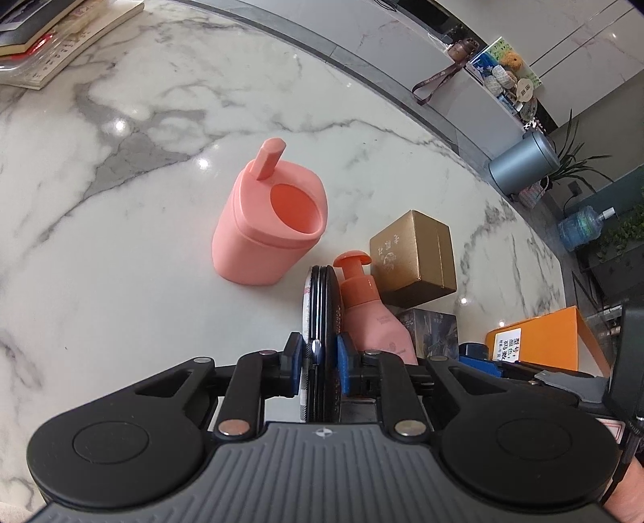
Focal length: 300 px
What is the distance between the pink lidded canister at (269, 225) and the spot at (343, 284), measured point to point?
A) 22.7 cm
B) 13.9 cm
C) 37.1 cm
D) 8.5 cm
D)
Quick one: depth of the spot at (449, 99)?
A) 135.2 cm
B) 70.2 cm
A)
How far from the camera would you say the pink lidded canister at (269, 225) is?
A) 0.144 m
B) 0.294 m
A)
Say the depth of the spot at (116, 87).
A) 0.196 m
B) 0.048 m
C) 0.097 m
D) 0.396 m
A)
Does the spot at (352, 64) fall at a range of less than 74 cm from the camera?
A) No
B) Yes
A)
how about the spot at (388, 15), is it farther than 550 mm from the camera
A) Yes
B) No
A)
